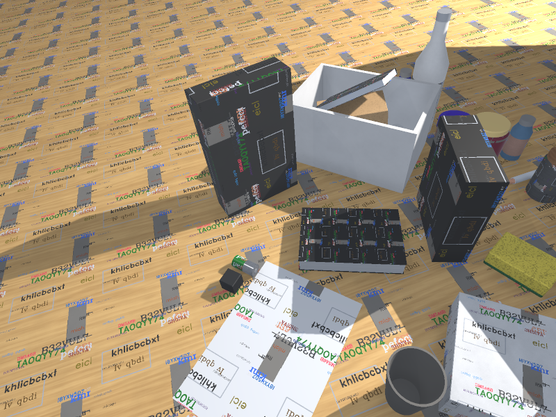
Point <33, 37> or the battery @ <244, 265>, farther from camera?
Point <33, 37>
Is the separation between the box @ <459, 187> and the camera under 110 cm? True or false?
True
Not the pixel distance, the real one: how far is the box @ <459, 187> from the battery @ <244, 265>?
40.9 cm
how far between point <424, 43> and the bottle @ <518, 138>
65.3 cm
How far back from the lens is point <521, 347>?
53.3 cm
The bottle @ <518, 138> is how far from the camera?
83.5 cm
